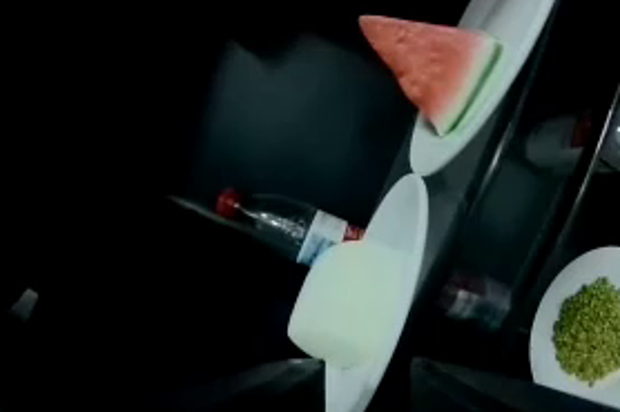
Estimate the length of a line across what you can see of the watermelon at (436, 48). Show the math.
True size ~ 4.2 cm
Edges: (395, 79), (463, 29)
Apparent size = sqrt((463 - 395)**2 + (79 - 29)**2) = 84 px
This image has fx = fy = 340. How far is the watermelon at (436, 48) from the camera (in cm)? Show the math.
Depth = focal length * true size / apparent size = 340 * 4.2 / 84 = 17.0 cm
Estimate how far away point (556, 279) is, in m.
0.32
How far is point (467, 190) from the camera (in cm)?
13.4
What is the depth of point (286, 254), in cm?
35.9
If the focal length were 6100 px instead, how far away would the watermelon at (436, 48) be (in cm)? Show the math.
Depth = focal length * true size / apparent size = 6100 * 4.2 / 84 = 305.0 cm
